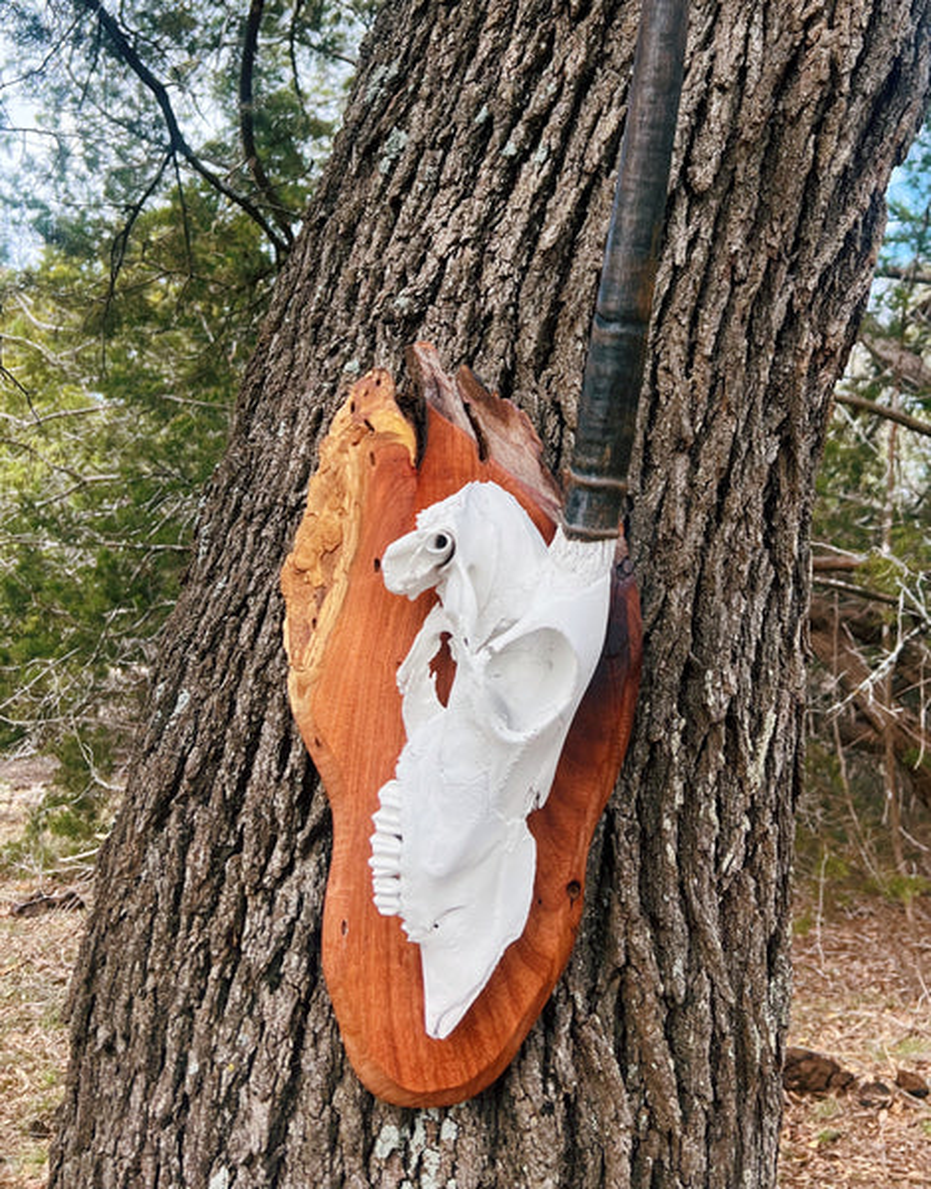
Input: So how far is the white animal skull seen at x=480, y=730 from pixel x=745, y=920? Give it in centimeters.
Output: 27.2 cm
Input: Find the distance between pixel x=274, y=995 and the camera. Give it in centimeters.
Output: 103.4 cm
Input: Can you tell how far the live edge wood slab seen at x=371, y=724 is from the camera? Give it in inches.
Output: 39.7 in
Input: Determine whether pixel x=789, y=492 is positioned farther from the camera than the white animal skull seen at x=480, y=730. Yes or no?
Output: Yes
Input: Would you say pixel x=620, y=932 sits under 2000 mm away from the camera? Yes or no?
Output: Yes
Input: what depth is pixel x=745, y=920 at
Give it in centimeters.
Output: 108.6 cm
